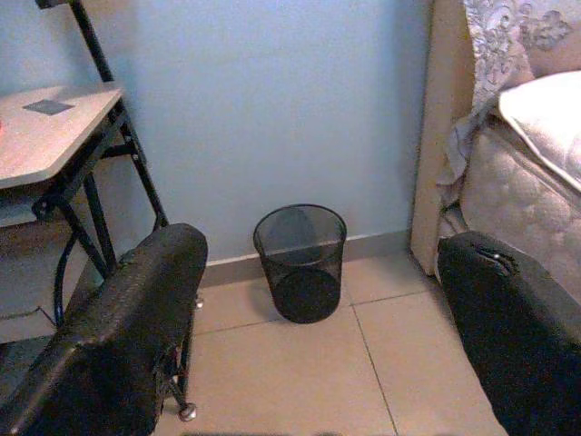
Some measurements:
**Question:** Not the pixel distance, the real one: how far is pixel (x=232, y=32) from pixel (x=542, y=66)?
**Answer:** About 655 millimeters.

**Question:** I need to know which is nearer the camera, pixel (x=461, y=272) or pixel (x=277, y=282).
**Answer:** Pixel (x=461, y=272).

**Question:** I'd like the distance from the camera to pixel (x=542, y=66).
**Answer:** About 761 millimeters.

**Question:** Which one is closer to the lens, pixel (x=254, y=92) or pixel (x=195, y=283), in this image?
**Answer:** Pixel (x=195, y=283).

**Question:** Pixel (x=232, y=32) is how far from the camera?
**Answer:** About 793 millimeters.

